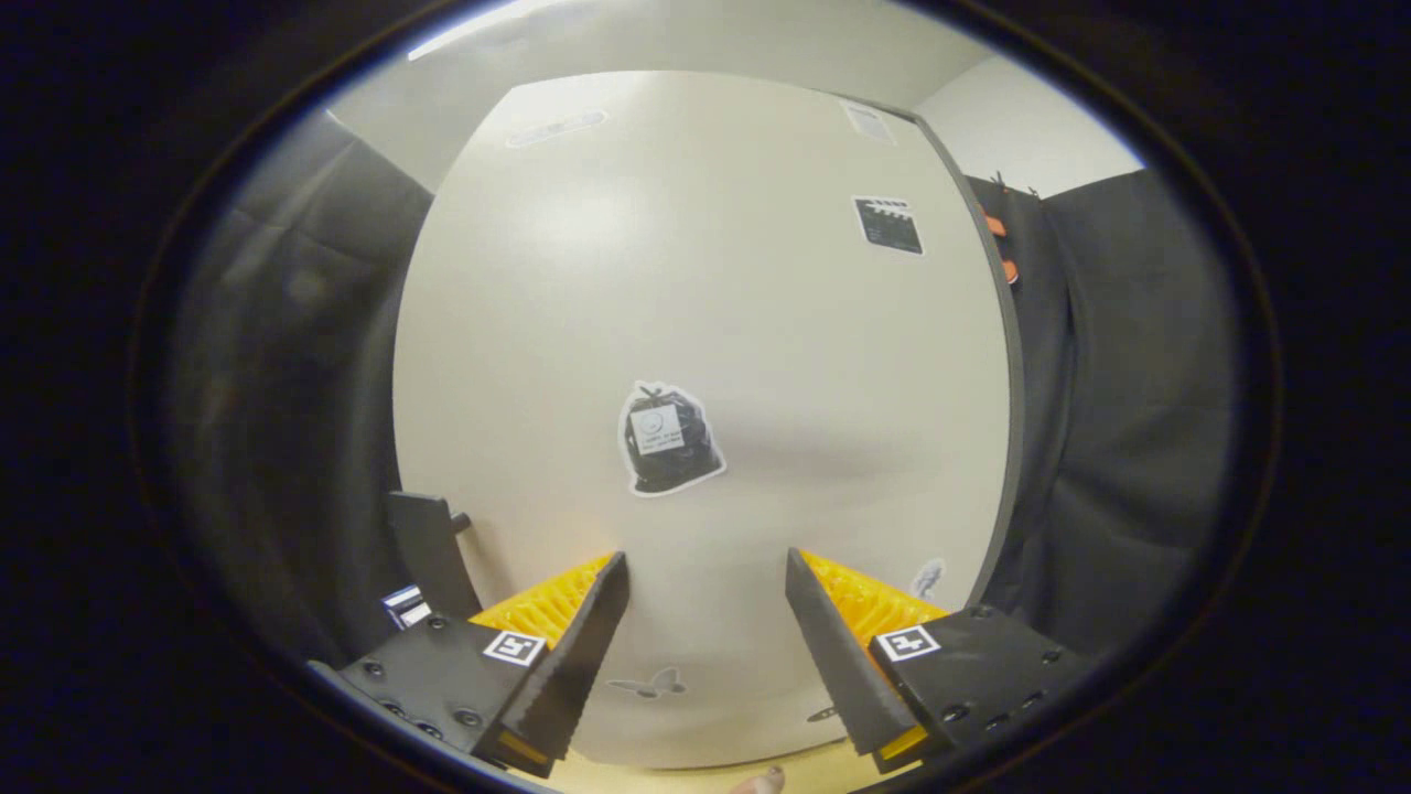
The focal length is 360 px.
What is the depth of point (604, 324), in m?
0.14
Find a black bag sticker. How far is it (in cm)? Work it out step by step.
Location: (674, 455)
Edge pixels: (620, 445), (709, 425)
Size in pixels = sqrt((709 - 620)**2 + (445 - 425)**2) = 91 px
True size ~ 3.9 cm
Distance from the camera = focal length * true size / size in pixels = 360 * 3.9 / 91 = 15.4 cm
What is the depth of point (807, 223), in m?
0.16
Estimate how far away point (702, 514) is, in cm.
15.3
